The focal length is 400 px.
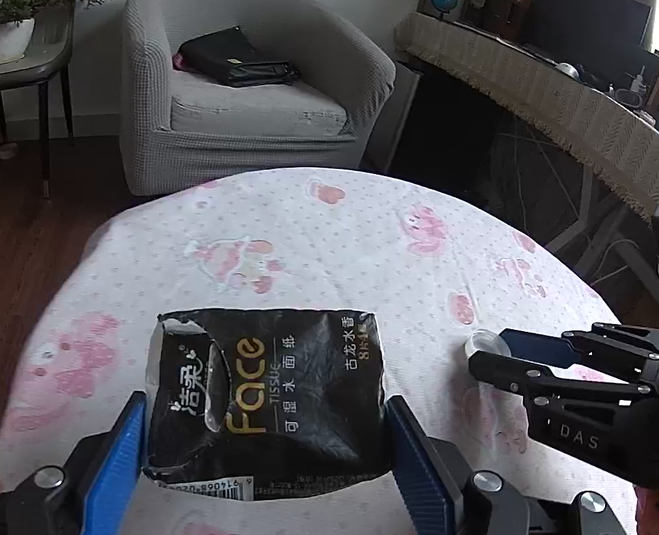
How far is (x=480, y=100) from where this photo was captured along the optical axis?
145.1cm

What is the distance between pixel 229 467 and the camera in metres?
0.09

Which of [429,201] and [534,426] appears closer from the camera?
[534,426]

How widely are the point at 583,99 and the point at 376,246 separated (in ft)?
2.86

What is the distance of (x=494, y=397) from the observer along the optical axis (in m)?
0.22

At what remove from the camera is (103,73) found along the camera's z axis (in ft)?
3.95

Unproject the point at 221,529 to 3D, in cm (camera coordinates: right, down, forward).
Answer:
(-3.8, 10.1, 12.5)

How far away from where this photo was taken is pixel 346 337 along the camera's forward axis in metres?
0.12

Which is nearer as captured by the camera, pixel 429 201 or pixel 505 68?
pixel 429 201

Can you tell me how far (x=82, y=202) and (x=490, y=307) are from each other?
116.5 cm

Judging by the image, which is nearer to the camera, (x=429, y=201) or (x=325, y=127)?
(x=429, y=201)

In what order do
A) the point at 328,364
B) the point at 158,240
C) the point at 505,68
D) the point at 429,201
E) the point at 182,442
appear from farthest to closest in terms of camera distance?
the point at 505,68, the point at 429,201, the point at 158,240, the point at 328,364, the point at 182,442

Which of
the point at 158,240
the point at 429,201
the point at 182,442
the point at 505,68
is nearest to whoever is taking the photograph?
the point at 182,442

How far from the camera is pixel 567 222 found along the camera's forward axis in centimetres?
124.6

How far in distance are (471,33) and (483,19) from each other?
42.3 centimetres

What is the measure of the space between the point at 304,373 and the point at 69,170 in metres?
1.40

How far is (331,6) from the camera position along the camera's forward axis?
1.33 metres

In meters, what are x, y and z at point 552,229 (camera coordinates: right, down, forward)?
(0.836, -0.152, 1.323)

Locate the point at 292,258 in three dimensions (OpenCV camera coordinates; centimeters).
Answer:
(-2.4, -0.6, 25.8)

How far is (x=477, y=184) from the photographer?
173.5 centimetres

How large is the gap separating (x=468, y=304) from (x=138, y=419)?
0.781 feet

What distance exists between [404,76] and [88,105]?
4.021 ft

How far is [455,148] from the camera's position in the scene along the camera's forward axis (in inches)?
62.07
